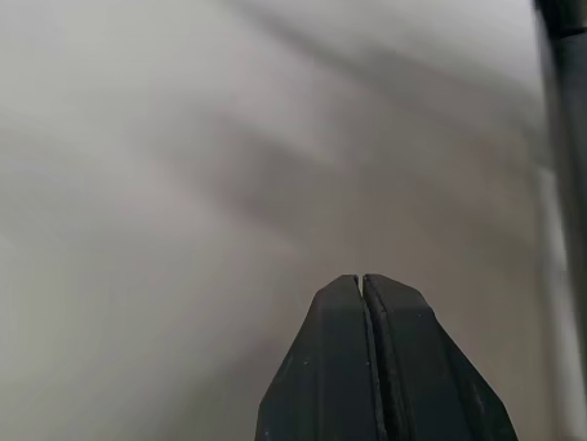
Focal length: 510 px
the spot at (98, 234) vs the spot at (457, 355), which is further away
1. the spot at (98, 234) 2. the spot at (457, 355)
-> 1. the spot at (98, 234)
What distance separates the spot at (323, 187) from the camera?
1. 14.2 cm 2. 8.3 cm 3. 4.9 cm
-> 1. 14.2 cm
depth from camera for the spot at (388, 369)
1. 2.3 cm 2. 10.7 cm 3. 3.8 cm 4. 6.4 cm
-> 4. 6.4 cm
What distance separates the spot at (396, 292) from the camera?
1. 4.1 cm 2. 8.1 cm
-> 2. 8.1 cm
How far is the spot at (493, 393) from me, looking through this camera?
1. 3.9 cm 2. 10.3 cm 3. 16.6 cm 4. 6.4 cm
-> 4. 6.4 cm
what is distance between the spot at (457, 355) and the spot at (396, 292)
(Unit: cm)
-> 1.6 cm.
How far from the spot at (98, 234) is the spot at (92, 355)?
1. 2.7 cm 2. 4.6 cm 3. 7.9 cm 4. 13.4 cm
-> 1. 2.7 cm
